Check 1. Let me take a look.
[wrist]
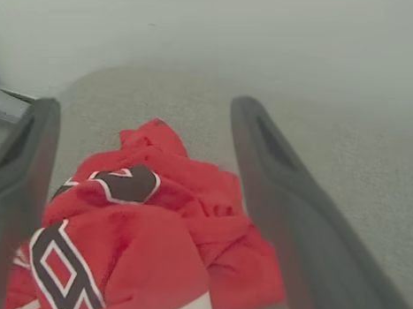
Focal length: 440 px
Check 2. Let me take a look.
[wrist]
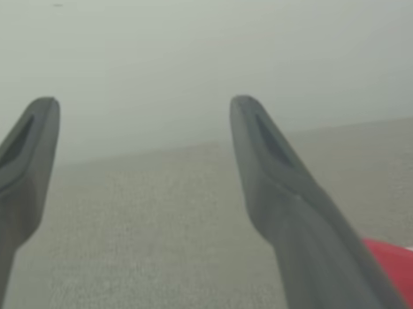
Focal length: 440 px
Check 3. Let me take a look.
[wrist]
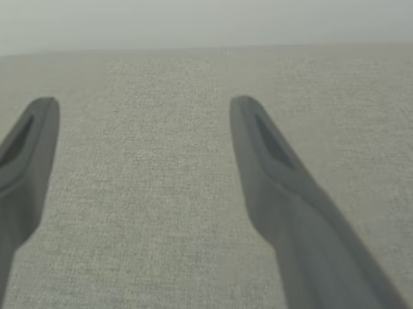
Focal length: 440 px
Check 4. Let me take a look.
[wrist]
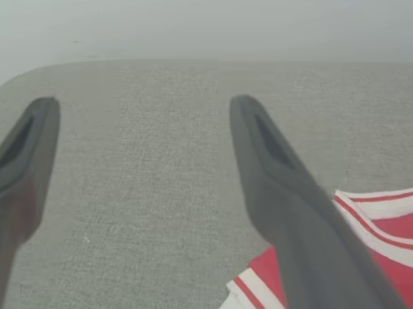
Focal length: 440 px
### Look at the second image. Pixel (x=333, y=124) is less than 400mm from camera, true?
nope

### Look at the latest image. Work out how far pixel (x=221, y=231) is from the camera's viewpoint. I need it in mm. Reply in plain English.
From the look of it, pixel (x=221, y=231) is 300mm from the camera.

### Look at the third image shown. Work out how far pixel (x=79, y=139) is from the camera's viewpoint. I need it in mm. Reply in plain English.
The distance from the camera to pixel (x=79, y=139) is 328mm.

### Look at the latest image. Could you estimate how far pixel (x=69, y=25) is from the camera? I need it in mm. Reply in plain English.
The camera is separated from pixel (x=69, y=25) by 683mm.

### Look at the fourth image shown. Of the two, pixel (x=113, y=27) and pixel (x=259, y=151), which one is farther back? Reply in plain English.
Of the pair pixel (x=113, y=27) and pixel (x=259, y=151), the one farther out is pixel (x=113, y=27).

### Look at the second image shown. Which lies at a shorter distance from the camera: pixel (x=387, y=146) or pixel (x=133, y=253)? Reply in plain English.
Pixel (x=387, y=146) and pixel (x=133, y=253) differ in depth, and the closer of them is pixel (x=133, y=253).

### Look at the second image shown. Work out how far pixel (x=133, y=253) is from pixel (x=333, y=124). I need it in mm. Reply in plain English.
The real-world distance between pixel (x=133, y=253) and pixel (x=333, y=124) is approximately 488mm.

